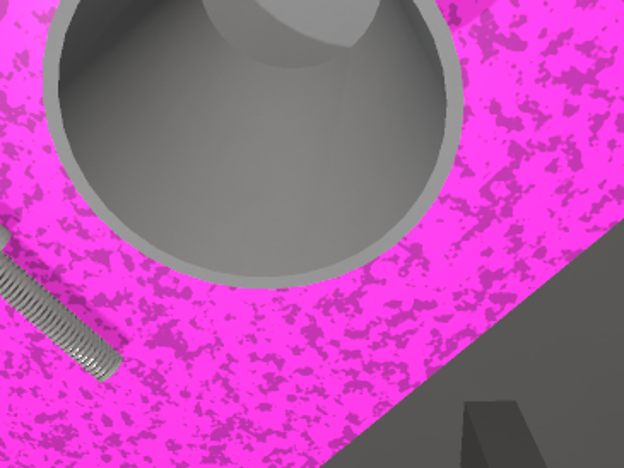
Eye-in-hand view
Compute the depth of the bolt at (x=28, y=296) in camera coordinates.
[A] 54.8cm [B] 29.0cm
B

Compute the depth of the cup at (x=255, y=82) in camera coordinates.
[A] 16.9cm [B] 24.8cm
B

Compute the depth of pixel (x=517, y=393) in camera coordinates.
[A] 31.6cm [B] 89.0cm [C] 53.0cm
A

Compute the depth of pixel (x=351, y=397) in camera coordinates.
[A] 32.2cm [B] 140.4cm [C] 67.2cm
A

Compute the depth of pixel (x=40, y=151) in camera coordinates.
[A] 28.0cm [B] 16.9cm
A

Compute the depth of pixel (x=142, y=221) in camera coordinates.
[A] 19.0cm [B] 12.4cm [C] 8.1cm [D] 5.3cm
A

